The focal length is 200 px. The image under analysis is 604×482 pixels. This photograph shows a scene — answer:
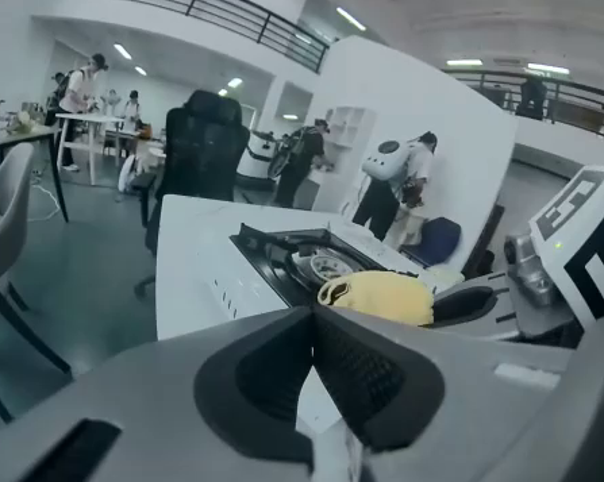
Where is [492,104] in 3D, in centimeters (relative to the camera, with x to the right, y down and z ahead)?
(203.3, -135.5, 134.3)

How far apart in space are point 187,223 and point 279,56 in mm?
4498

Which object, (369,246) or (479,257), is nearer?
(369,246)

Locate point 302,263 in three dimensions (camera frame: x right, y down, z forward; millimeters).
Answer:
(0, 32, 283)

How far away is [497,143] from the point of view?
1415 mm

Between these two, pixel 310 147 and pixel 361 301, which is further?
pixel 310 147

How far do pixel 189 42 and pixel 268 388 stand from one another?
15.027ft

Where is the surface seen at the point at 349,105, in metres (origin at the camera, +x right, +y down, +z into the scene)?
(0.805, -2.291, 2.946)

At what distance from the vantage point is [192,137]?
1.024 m

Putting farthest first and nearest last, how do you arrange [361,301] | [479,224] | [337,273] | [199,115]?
[479,224], [199,115], [337,273], [361,301]

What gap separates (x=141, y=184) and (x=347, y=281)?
0.938 metres

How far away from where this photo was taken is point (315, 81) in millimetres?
3653

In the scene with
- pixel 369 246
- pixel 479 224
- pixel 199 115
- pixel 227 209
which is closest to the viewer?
pixel 227 209

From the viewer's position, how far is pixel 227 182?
124.7 cm

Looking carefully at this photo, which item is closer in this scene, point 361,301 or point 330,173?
point 361,301

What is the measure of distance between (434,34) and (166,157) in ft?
24.342

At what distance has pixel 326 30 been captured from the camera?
3458 millimetres

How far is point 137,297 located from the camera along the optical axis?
1002 millimetres

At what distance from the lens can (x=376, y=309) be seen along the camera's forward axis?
0.156 m

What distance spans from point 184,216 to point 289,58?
4.594 meters

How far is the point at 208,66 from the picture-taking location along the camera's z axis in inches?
129.90

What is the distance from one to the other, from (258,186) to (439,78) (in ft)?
10.785

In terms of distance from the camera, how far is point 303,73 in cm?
345.0
